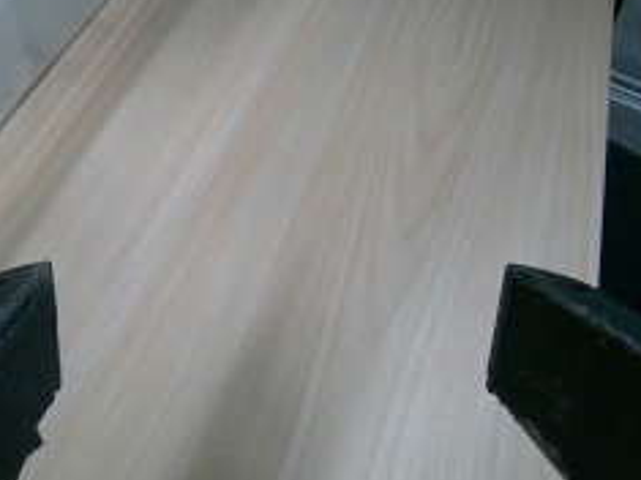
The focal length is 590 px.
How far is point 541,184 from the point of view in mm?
239

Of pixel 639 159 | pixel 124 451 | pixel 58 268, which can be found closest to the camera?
pixel 124 451

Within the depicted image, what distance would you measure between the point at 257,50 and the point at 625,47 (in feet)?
4.976

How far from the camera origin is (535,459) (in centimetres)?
17.9

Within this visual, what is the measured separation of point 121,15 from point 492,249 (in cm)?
16.8

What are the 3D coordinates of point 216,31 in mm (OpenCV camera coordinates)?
(-42, -85, 240)

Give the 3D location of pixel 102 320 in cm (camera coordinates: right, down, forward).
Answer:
(-6.3, 2.3, 16.4)

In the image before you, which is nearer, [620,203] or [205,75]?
[205,75]

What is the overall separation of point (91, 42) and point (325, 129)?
0.096 meters

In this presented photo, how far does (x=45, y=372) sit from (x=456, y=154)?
186 mm

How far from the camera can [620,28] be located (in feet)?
5.091

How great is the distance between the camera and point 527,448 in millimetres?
180

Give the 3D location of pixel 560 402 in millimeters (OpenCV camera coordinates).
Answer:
(32, 22, 85)

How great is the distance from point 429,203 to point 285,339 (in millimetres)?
78

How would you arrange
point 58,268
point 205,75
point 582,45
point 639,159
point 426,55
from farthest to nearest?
point 639,159 → point 582,45 → point 426,55 → point 205,75 → point 58,268

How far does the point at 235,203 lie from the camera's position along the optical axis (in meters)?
0.198

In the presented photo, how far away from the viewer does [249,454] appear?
6.17 inches

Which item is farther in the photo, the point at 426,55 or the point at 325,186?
the point at 426,55

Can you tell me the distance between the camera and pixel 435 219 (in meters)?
0.216

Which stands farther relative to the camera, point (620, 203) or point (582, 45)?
point (620, 203)

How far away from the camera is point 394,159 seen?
226mm

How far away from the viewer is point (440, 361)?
0.188 m

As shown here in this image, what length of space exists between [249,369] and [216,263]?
0.036m
